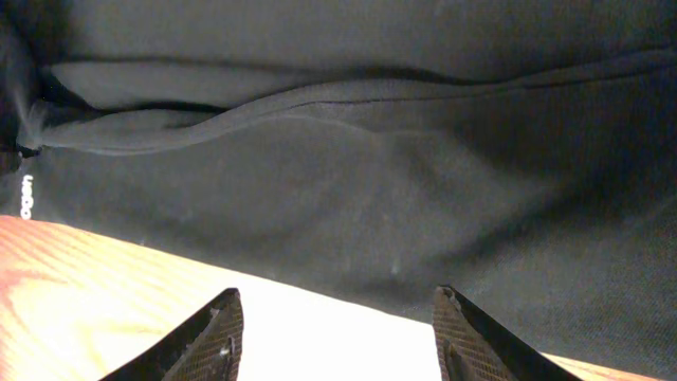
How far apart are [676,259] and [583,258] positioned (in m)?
0.029

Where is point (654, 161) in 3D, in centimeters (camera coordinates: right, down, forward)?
(12.2, -1.1, 13.0)

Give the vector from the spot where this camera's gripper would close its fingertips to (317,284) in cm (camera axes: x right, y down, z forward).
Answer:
(-0.9, 1.7, 9.4)

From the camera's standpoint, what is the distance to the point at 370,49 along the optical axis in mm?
167

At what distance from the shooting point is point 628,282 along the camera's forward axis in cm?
13.6

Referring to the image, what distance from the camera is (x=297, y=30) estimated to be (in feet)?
0.590

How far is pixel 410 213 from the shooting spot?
166mm

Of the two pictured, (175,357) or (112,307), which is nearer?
(175,357)

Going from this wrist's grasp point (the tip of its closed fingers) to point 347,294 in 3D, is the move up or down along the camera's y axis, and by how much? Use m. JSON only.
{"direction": "down", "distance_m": 0.021}

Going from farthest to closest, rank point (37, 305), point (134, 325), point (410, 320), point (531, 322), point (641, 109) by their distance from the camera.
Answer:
point (37, 305), point (134, 325), point (410, 320), point (531, 322), point (641, 109)

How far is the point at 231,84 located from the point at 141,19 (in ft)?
0.275

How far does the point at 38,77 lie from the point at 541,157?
336 mm

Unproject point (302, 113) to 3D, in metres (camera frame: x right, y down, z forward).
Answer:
(-0.018, -0.040, 0.183)

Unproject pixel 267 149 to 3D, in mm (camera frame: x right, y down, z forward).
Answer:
(-38, -22, 193)

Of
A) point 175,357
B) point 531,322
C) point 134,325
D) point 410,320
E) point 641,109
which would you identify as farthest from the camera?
point 134,325

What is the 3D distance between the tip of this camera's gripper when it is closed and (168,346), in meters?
0.045

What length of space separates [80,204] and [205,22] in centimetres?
16.8

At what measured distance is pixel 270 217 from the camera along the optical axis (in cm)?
19.6

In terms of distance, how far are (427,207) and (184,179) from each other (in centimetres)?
15.1

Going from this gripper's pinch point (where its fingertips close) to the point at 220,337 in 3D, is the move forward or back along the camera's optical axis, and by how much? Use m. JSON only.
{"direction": "back", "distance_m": 0.017}

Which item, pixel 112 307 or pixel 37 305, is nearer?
pixel 112 307

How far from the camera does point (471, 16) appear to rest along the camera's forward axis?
14.9cm

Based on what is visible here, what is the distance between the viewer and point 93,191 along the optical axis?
9.83 inches

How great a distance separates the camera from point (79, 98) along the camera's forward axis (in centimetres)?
24.4

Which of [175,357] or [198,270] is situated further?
[198,270]

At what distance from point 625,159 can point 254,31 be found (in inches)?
7.27

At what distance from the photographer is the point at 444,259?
0.162 metres
